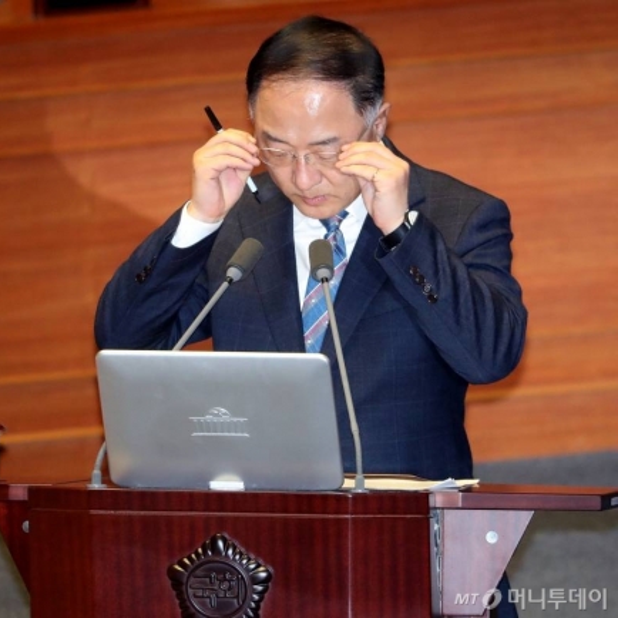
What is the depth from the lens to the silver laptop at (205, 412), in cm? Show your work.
Edges: (102, 420), (336, 420)
Real span parallel to the image plane ≈ 30.9 cm
Span in pixels = 336 − 102 = 234 px
Focal length ≈ 7130 px
Depth = focal length × real span / span in pixels = 7130 × 30.9 / 234 = 941.5 cm
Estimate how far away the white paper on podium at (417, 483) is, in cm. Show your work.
Edges: (343, 482), (479, 482)
Real span parallel to the image plane ≈ 18.2 cm
Span in pixels = 479 − 343 = 136 px
Depth = focal length × real span / span in pixels = 7130 × 18.2 / 136 = 954.2 cm
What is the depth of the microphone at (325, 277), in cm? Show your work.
Edges: (318, 238), (355, 490)
Real span parallel to the image plane ≈ 34.2 cm
Span in pixels = √((355 − 318)² + (490 − 238)²) = 255 px
Depth = focal length × real span / span in pixels = 7130 × 34.2 / 255 = 956.3 cm
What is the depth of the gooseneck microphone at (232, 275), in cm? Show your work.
Edges: (258, 239), (177, 350)
Real span parallel to the image plane ≈ 18.6 cm
Span in pixels = √((258 − 177)² + (350 − 239)²) = 137 px
Depth = focal length × real span / span in pixels = 7130 × 18.6 / 137 = 968.0 cm
